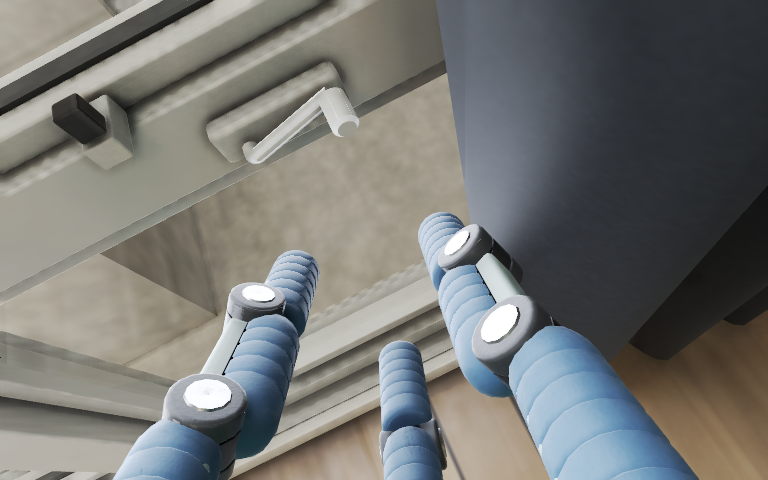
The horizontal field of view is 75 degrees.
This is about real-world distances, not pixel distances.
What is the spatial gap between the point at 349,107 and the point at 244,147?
3.02 inches

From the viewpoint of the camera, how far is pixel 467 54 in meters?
0.217

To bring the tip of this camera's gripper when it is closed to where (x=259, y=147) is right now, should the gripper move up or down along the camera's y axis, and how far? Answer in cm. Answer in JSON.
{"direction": "up", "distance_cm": 7.8}

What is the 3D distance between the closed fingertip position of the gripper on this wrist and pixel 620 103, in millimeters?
116

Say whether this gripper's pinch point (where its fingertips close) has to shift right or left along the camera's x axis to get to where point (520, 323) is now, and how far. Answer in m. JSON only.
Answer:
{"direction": "right", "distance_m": 0.025}

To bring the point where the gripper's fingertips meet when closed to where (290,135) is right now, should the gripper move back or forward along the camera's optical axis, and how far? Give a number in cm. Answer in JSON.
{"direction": "forward", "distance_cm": 13.6}

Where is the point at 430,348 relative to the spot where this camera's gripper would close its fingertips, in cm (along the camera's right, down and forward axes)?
(7.7, 15.5, 65.9)

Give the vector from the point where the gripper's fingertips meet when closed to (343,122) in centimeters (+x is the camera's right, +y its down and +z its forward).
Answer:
(-2.1, -8.6, 10.9)

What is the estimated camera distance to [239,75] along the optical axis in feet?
0.984

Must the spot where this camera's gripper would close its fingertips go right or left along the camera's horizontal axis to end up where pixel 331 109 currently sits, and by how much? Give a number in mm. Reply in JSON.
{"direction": "left", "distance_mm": 28}

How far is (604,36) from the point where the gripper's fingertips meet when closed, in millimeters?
115

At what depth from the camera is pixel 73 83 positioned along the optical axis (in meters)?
0.297

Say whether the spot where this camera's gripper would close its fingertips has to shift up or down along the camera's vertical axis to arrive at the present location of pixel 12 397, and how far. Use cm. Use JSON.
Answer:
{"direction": "down", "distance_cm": 14.4}

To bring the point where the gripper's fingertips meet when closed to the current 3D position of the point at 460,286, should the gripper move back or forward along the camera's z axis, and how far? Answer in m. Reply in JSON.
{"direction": "back", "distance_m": 0.050}

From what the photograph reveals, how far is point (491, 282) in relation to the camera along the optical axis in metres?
0.112

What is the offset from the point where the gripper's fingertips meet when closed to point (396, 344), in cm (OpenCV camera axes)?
(0.6, 1.6, 1.7)

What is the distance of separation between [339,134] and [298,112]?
3.4cm

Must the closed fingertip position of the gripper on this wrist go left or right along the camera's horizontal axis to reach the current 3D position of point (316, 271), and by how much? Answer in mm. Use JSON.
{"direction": "left", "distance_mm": 21}

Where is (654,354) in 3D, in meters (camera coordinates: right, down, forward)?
(0.404, 0.171, 0.753)
